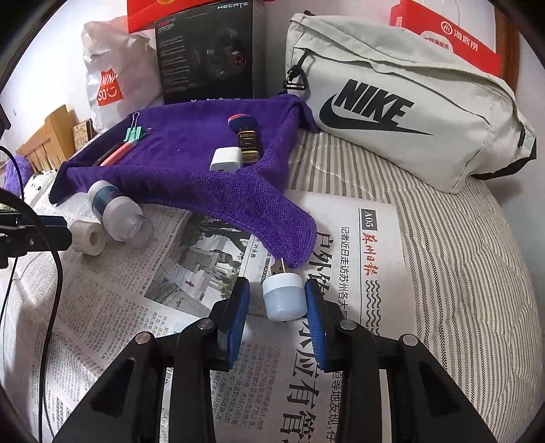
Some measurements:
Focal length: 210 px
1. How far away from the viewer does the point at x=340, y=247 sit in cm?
14.3 cm
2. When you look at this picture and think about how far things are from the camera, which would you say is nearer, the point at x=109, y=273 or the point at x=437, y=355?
The point at x=437, y=355
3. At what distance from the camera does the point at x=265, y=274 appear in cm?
13.4 cm
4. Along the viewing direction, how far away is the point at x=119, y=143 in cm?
25.4 cm
